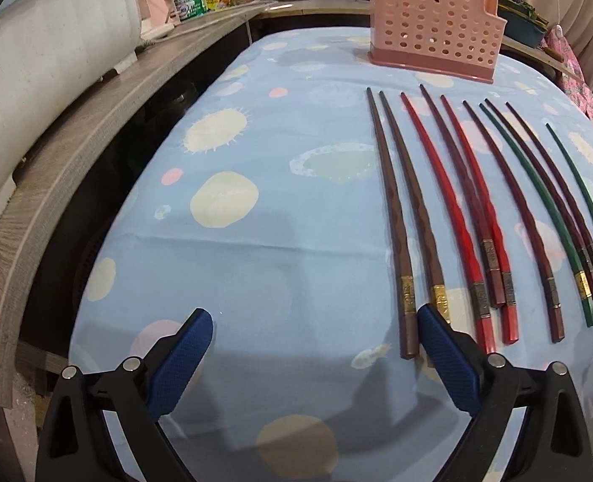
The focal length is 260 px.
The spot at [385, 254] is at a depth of 131mm.
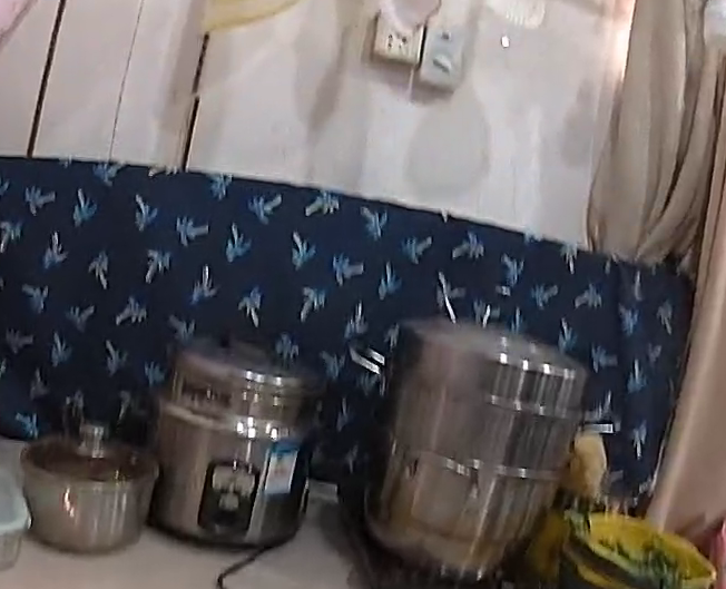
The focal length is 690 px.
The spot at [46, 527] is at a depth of 765mm.
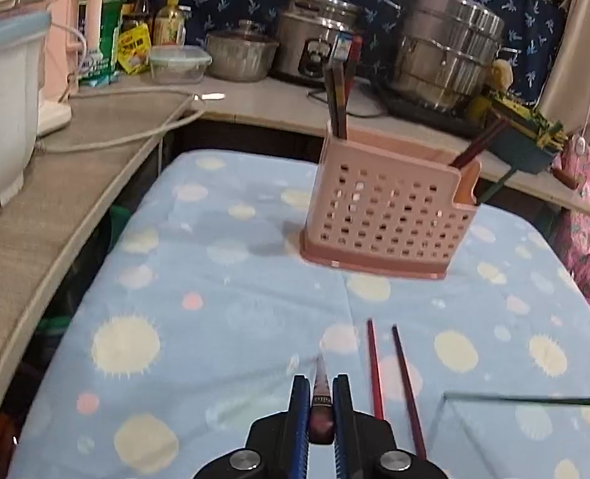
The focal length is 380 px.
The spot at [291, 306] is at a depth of 368mm.
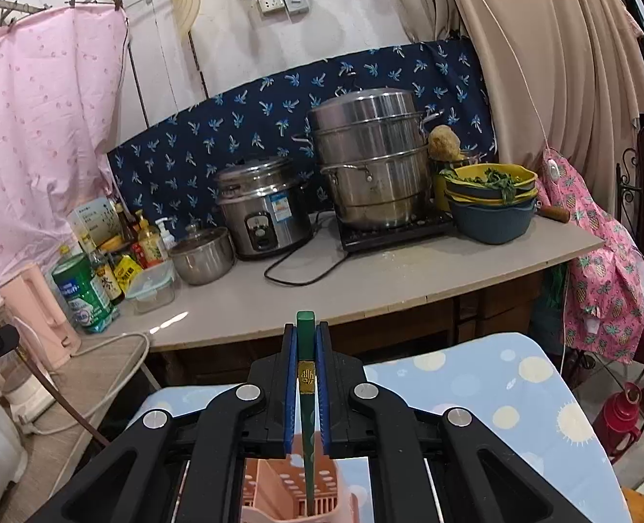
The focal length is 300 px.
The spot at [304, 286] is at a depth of 648mm.
